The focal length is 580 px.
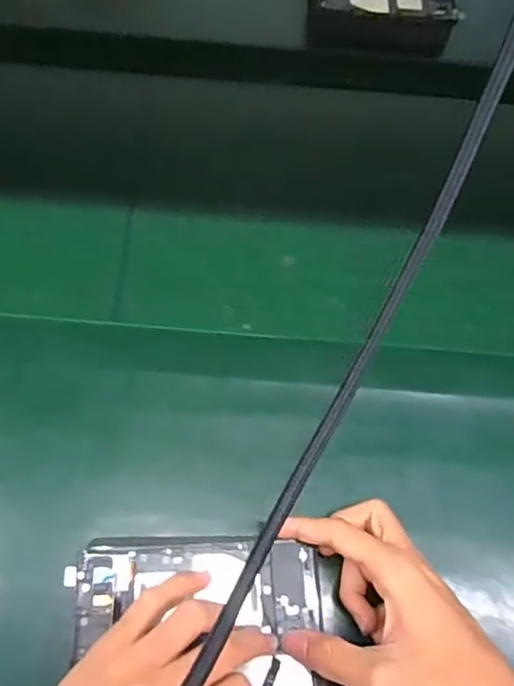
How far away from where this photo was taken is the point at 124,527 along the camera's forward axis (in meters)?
0.423

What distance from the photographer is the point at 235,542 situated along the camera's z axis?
38.9 centimetres

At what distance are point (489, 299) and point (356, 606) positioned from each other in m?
0.305

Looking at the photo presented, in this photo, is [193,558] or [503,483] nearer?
[193,558]

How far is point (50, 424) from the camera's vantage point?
43.8 centimetres

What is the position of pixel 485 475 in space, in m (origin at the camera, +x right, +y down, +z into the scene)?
(0.167, 0.097, 0.447)

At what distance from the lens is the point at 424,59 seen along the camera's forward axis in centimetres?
64.5

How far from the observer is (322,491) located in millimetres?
418

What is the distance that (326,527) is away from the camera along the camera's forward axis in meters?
0.379

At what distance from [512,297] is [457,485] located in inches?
7.98

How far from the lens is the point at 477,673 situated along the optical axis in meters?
0.320

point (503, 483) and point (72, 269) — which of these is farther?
point (72, 269)

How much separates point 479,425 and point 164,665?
28.6cm

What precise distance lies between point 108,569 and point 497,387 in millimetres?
342

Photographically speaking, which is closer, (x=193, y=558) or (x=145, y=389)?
(x=193, y=558)

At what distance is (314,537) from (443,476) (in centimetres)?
11.8

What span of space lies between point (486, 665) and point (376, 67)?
585 mm

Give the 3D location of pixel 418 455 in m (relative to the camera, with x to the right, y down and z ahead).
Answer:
(0.117, 0.082, 0.439)

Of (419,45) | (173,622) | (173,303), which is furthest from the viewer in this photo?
(419,45)

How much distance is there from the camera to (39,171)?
2.681 feet

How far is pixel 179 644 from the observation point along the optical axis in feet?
1.018

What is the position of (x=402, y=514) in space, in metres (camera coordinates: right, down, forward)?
(0.102, 0.122, 0.427)

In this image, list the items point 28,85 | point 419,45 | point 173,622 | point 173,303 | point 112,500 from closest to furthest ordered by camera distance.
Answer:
point 173,622, point 112,500, point 173,303, point 419,45, point 28,85
